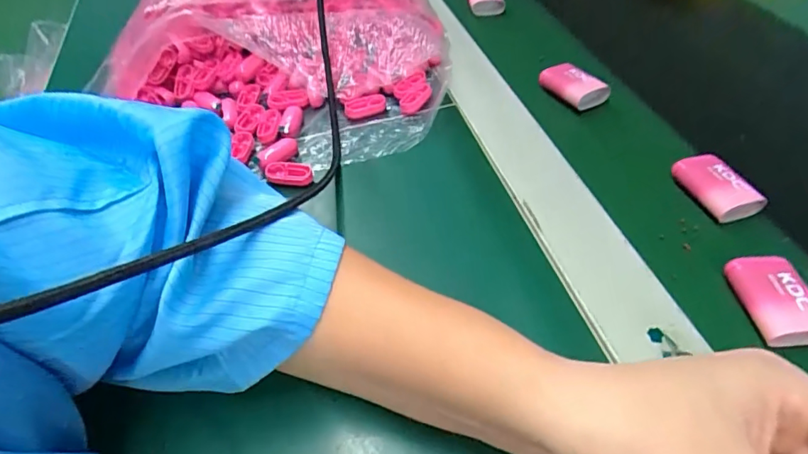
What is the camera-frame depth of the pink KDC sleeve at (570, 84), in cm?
40.6
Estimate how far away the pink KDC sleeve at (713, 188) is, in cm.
32.1
